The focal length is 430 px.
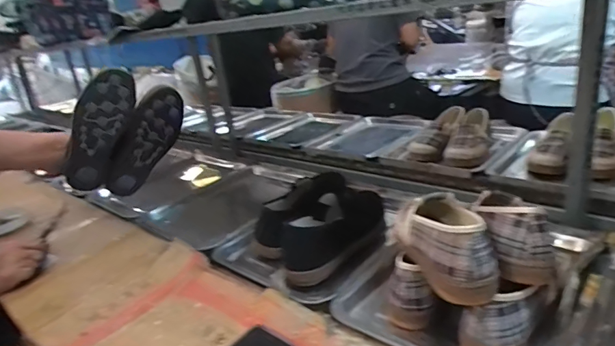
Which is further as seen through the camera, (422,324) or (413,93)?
(413,93)

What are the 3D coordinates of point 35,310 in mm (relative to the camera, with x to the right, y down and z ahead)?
(-424, 213, 670)

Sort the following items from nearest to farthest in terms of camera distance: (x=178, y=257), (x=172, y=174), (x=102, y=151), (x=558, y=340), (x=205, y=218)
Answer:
(x=558, y=340) → (x=178, y=257) → (x=102, y=151) → (x=205, y=218) → (x=172, y=174)

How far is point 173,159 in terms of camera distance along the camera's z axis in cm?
127.0

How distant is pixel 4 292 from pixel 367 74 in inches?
66.08

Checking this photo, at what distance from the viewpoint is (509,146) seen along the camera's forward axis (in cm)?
109.8

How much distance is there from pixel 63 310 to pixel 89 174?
0.888 ft

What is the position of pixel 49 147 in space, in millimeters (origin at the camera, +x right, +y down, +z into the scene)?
(-614, -60, 1028)

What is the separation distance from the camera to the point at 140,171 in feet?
3.037

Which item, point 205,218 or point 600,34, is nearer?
point 600,34

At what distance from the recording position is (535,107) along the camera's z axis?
161.2 centimetres

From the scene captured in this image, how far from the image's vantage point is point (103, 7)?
1518 millimetres

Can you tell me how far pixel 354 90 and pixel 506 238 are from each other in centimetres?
177.9

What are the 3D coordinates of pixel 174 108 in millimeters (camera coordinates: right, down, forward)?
(-279, -135, 903)

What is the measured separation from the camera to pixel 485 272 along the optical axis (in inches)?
16.94

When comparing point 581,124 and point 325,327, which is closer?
point 325,327

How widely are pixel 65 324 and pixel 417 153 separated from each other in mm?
834

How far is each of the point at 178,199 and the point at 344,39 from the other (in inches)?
54.26

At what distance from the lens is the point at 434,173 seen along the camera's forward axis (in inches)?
37.94

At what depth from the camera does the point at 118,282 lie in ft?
2.346

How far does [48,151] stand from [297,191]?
62.5 centimetres

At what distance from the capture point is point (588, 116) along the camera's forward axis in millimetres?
652

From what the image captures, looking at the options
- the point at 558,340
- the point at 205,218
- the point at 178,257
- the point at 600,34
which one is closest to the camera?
the point at 558,340
